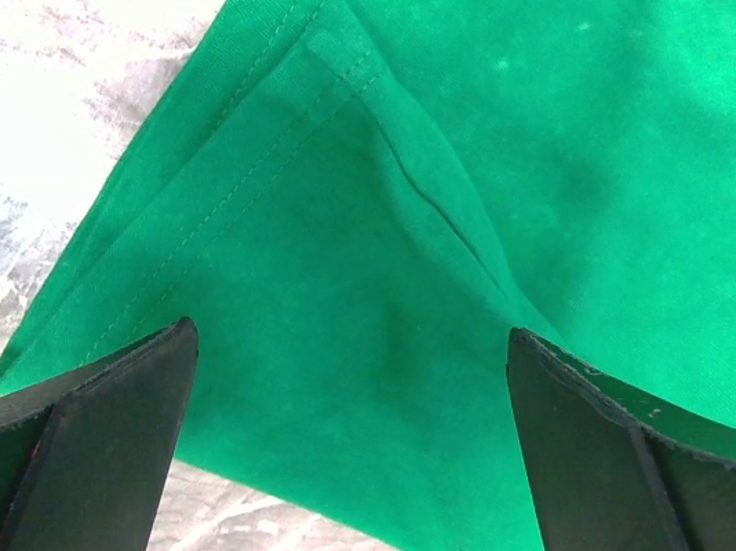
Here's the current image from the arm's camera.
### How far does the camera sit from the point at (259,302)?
6.6 inches

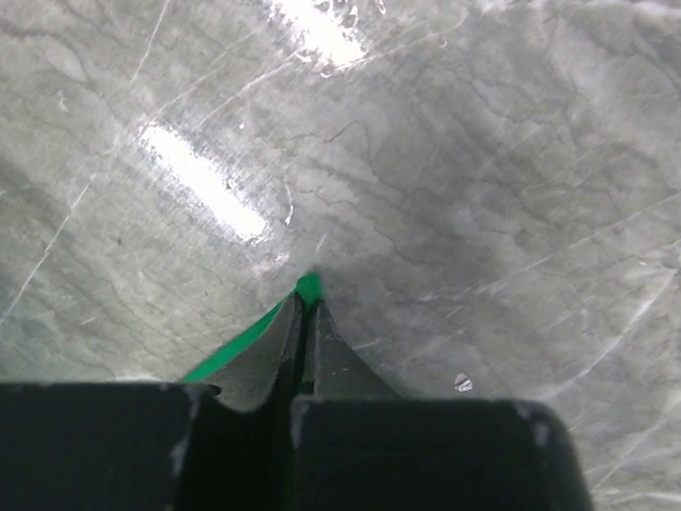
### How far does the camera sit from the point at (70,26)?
5.1 inches

